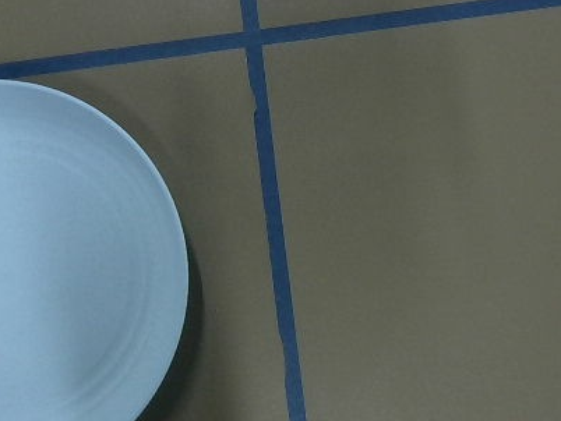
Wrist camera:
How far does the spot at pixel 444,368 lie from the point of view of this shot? roughly 38.2 centimeters
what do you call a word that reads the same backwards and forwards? A palindrome
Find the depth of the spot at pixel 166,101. roughly 39.7 centimeters
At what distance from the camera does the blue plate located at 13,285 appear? roughly 39.7 centimeters
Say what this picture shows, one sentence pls It shows part of a light blue plate on a brownish surface marked with crossing dark blue lines.
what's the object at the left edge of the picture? It's a pale, round plate.
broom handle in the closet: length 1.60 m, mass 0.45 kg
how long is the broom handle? The broom handle is 1.60 m long.
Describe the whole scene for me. A pale blue round plate sits on a flat brownish surface, cut off by the left side of the picture. Dark blue lines cross near the top, one running across and one running down. The rest of the surface is empty.
